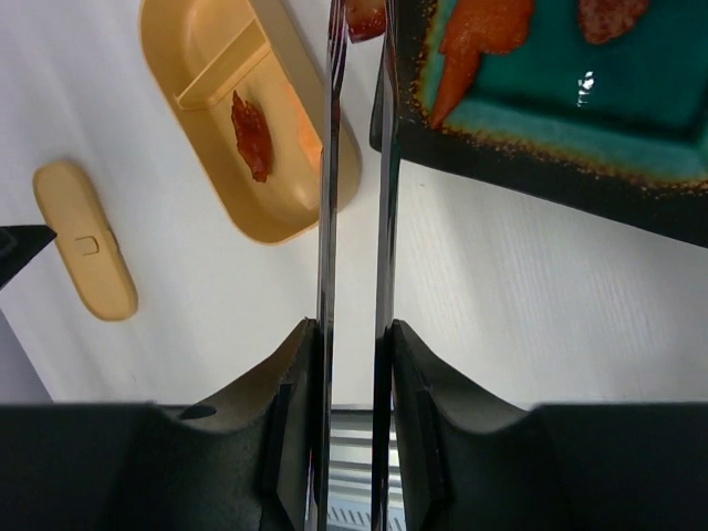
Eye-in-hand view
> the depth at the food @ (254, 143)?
31.2 centimeters.
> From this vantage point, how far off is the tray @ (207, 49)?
31.8 centimeters.
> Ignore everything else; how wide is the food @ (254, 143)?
2.3 centimeters.
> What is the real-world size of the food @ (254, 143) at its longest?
5.7 centimeters.
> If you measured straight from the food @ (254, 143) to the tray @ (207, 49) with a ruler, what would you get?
8.2 centimeters.
